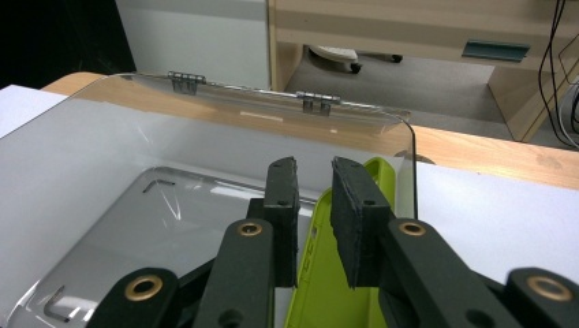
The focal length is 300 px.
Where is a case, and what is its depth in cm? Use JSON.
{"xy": [133, 168], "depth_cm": 27.6}
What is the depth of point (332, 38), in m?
1.267
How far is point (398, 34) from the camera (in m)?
1.190
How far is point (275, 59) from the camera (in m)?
1.384
